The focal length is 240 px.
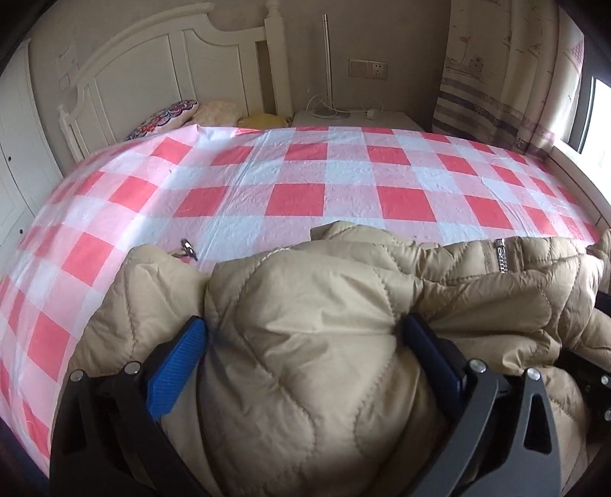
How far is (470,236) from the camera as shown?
201 mm

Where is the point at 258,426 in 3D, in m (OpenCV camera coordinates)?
(-0.016, 0.063, 0.068)

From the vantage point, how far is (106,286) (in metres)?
0.18

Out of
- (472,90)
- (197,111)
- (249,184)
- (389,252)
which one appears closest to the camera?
(389,252)

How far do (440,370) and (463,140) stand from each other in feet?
1.64

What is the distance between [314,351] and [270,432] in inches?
1.41

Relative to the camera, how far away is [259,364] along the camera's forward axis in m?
0.09

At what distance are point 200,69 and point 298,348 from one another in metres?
1.22

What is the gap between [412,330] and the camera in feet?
0.32

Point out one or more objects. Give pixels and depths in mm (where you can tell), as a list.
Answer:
- curtain (507, 76)
- red-and-white checked sheet (298, 183): 272 mm
- white headboard (172, 69): 750 mm
- nightstand (355, 116): 866 mm
- patterned pillow (168, 116): 687 mm

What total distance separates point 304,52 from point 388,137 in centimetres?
79.7

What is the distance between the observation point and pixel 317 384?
7.6cm

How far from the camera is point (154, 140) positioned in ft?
1.08

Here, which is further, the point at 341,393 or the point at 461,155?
the point at 461,155

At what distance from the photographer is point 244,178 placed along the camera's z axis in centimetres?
28.9

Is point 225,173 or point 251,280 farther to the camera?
point 225,173

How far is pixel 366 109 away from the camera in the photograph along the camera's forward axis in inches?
37.40

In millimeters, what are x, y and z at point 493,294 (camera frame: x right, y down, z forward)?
(101, 22, 94)
